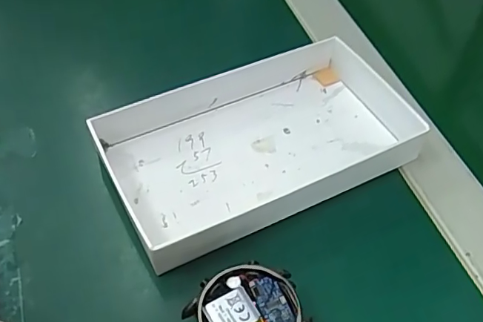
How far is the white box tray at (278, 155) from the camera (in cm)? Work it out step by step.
Edge pixels: (123, 206), (391, 88)
Physical size: about 17.5 cm
Size in the image = sqrt((391 - 123)^2 + (206 - 88)^2) = 293 px
Focal length: about 490 px
Distance = focal length * physical size / size in the image = 490 * 17.5 / 293 = 29.3 cm
